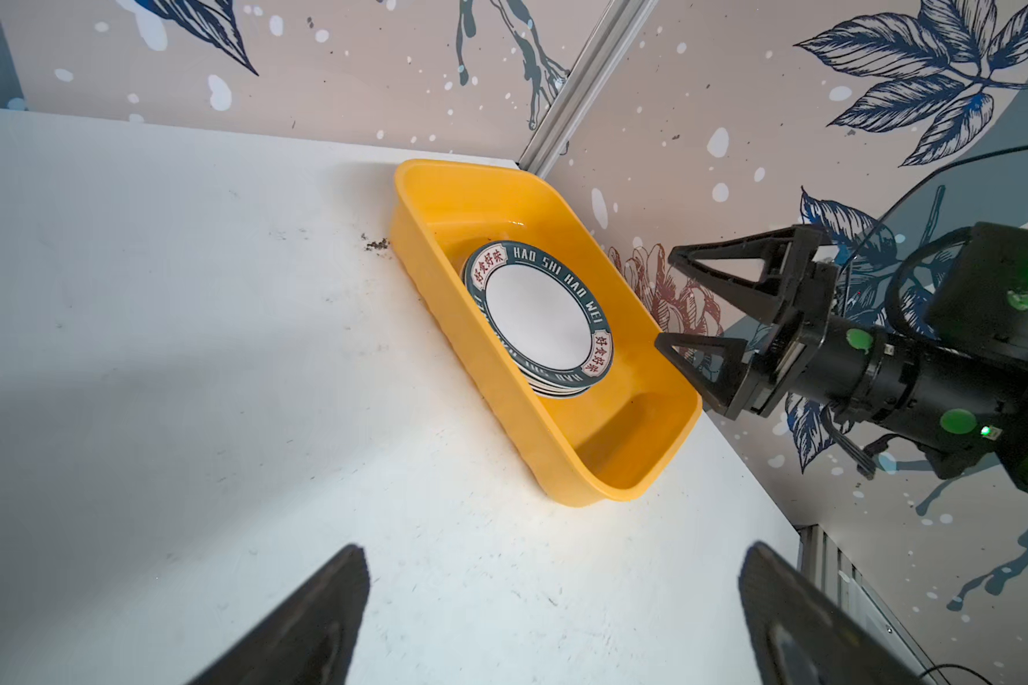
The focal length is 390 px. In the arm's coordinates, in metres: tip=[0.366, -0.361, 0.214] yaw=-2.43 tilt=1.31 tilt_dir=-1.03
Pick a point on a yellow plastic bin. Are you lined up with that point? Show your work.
Yellow plastic bin: at (599, 441)
Going straight down, the gripper lands at: (346, 674)
Error right in the picture: about 0.191 m
Error up in the picture: about 0.193 m
Picture right, in the arm's axes = (cos(yaw), sin(yaw)) = (cos(-2.43), sin(-2.43)) = (-0.757, -0.653)
Picture up, in the arm's axes = (-sin(yaw), cos(yaw)) = (0.653, -0.757)
Move = error right * picture right + error up * picture up = 0.191 * (-0.757, -0.653) + 0.193 * (0.653, -0.757) = (-0.019, -0.271) m
Target = tip + move = (0.366, -0.361) + (-0.019, -0.271) = (0.347, -0.632) m
Length of the move = sqrt((-0.019)^2 + (-0.271)^2) = 0.272 m
Lined up (within 0.02 m)? 0.272 >= 0.02, so no
